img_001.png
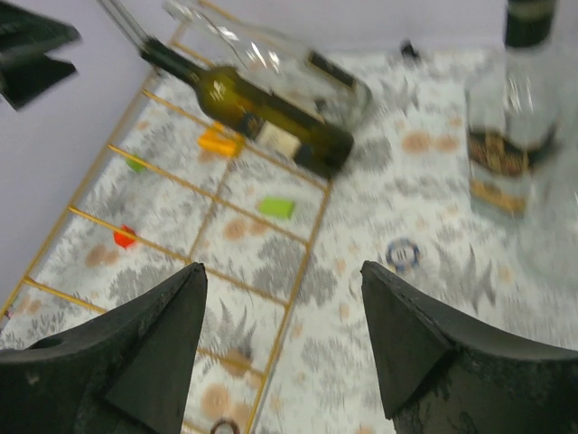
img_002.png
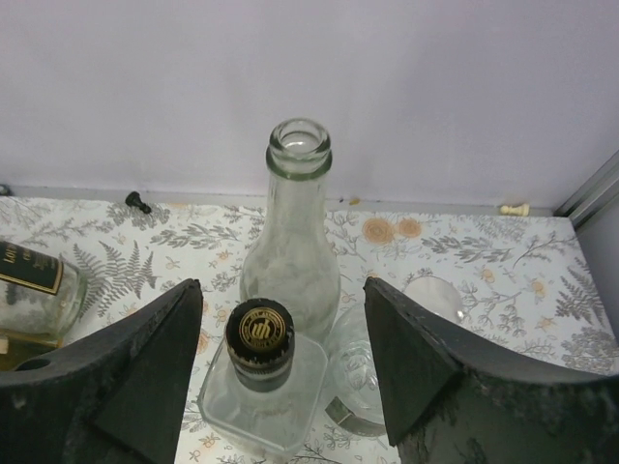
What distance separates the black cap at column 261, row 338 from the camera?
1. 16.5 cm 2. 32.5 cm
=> 1
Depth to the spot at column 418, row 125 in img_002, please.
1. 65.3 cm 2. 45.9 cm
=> 2
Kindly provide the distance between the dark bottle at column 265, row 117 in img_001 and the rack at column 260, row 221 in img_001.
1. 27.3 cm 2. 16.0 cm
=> 2
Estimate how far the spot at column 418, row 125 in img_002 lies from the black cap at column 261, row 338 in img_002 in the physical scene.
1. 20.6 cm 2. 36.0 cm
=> 2
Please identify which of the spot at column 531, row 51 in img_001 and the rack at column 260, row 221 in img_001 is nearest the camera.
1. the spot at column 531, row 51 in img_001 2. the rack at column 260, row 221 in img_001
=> 1
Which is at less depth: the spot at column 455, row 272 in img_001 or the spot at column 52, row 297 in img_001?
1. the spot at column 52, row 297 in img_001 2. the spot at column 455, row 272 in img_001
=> 2
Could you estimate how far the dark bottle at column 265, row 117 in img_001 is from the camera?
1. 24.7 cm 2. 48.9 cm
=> 2
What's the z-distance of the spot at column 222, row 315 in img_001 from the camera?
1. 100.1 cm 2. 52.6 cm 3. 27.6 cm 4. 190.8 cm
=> 2
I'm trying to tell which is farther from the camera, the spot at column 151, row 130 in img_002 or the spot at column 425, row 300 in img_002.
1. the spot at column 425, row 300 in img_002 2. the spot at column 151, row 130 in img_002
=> 2
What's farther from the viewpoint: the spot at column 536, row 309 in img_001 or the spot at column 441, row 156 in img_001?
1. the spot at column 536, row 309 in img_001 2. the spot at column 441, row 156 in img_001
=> 2
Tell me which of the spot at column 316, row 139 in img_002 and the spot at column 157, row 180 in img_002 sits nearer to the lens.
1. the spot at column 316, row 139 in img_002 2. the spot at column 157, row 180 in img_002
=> 1
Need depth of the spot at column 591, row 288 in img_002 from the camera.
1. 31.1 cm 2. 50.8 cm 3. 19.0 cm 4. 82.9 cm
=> 2
